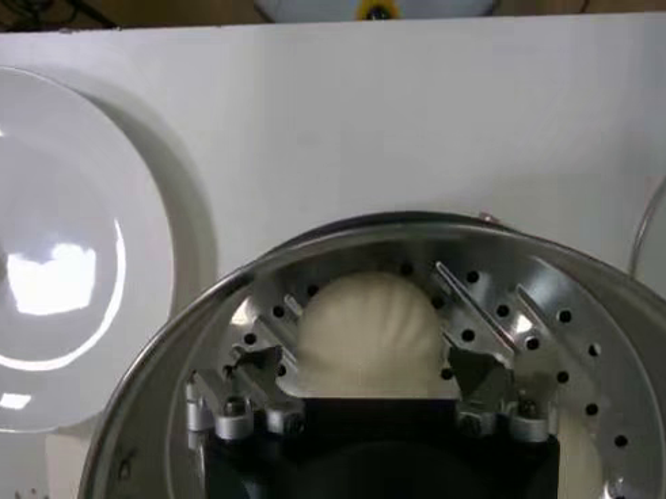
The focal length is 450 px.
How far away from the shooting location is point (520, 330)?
0.778 feet

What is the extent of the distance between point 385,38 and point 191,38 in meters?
0.165

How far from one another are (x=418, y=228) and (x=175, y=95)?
0.996 ft

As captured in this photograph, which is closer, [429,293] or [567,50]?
[429,293]

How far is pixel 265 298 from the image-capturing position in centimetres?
24.7

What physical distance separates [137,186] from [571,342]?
1.122 ft

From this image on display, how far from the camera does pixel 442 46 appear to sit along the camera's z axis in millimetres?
362

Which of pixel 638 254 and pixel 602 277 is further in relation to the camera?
pixel 638 254

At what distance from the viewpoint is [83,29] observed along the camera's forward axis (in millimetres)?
1023

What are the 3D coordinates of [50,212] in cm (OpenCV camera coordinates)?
(-25.5, -3.4, 40.6)

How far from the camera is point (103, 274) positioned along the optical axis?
1.334 feet

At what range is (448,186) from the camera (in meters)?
0.375

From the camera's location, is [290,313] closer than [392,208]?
Yes

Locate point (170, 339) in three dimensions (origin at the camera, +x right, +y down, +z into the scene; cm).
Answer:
(-6.6, 3.7, 18.2)

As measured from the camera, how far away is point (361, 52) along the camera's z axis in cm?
36.9

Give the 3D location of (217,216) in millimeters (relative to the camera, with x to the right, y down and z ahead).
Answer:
(-102, -29, 397)

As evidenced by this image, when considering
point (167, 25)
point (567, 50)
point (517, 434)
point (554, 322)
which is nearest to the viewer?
point (517, 434)

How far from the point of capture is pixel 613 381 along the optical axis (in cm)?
23.5

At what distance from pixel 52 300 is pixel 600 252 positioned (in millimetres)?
492

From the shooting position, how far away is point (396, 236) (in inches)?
6.71

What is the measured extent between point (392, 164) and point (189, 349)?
22.3cm

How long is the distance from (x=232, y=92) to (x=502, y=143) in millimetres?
233

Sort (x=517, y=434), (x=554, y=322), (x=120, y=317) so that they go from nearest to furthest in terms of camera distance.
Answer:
(x=517, y=434), (x=554, y=322), (x=120, y=317)
